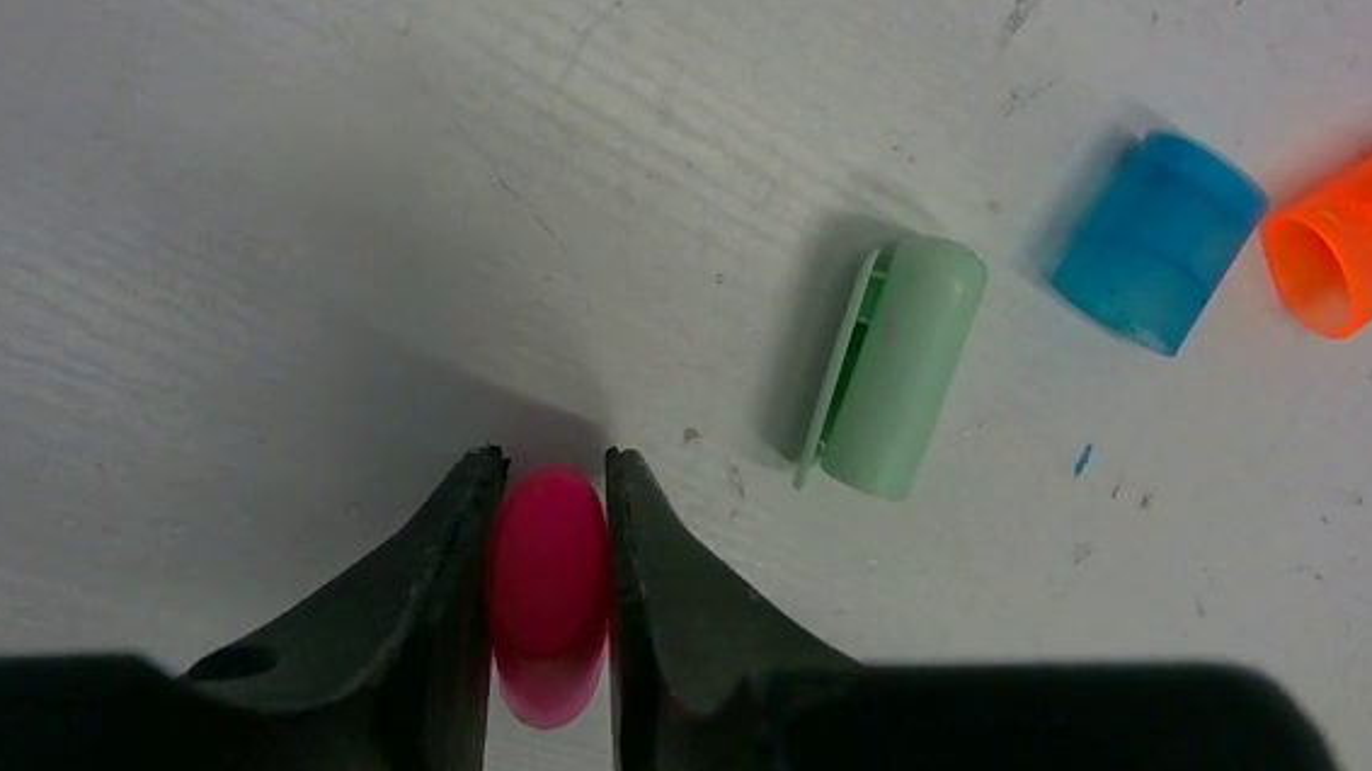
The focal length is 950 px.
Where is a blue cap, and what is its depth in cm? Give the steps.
Location: (1147, 258)
Endpoints: (1103, 325), (1212, 153)
Apparent size = sqrt((1212 - 1103)^2 + (325 - 153)^2) = 204 px
Real size: about 3.3 cm
Distance from the camera = focal length * real size / apparent size = 950 * 3.3 / 204 = 15.4 cm
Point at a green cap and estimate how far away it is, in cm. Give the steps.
Location: (915, 297)
Endpoints: (853, 486), (936, 238)
Apparent size = sqrt((936 - 853)^2 + (486 - 238)^2) = 262 px
Real size: about 3.9 cm
Distance from the camera = focal length * real size / apparent size = 950 * 3.9 / 262 = 14.1 cm
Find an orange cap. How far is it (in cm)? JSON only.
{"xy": [1324, 236], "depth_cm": 16.1}
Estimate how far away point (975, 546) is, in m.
0.175
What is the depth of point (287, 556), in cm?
14.7
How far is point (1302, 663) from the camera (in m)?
0.200
